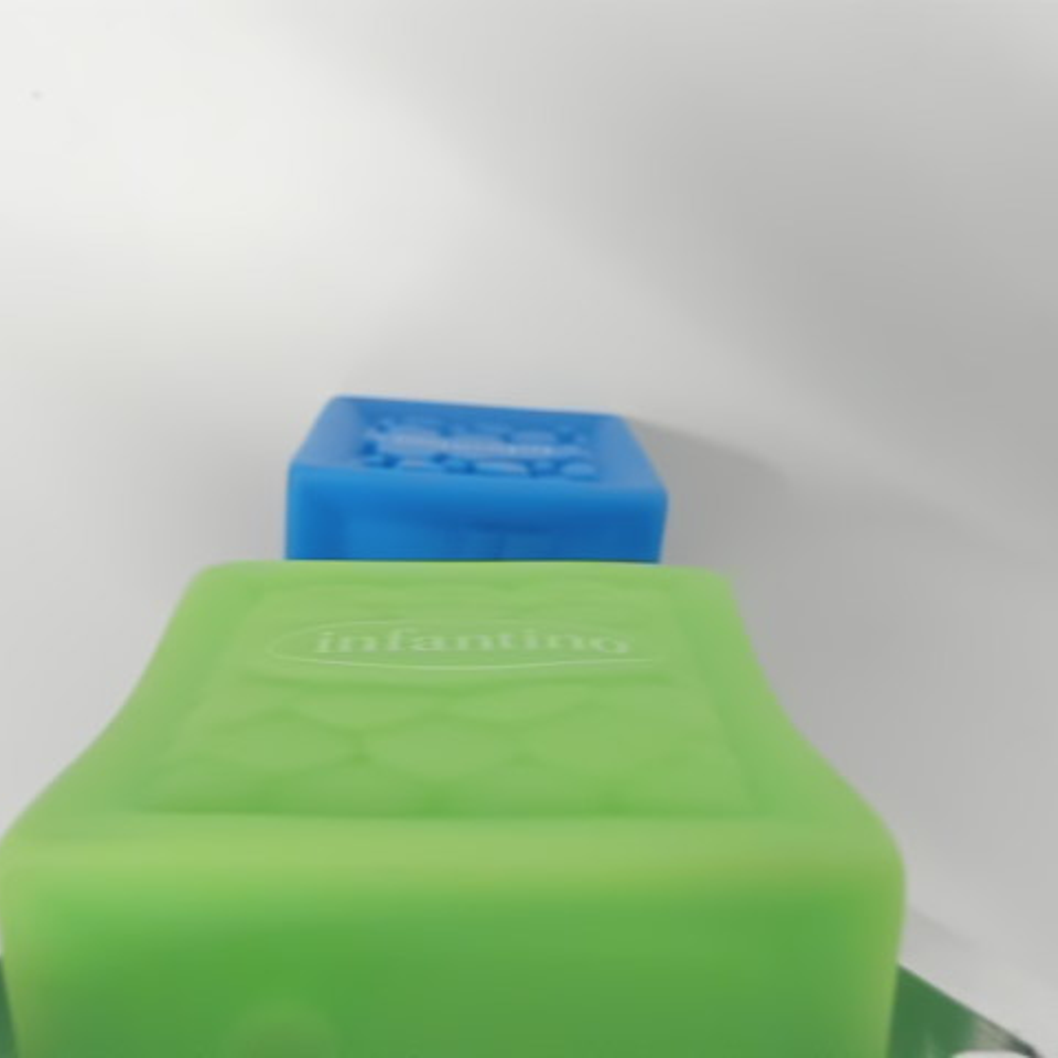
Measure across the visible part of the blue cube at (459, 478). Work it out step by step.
True size ≈ 5.2 cm
Endpoints: (290, 478), (658, 480)
Size in the image = √((658 − 290)² + (480 − 478)²) = 368 px
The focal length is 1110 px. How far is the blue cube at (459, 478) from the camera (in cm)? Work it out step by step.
Depth = focal length × true size / size in the image = 1110 × 5.2 / 368 = 15.7 cm
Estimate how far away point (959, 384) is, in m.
0.200
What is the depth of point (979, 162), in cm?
18.9
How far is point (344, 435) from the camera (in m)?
0.175
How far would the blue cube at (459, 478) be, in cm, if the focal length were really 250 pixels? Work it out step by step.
Depth = focal length × true size / size in the image = 250 × 5.2 / 368 = 3.5 cm
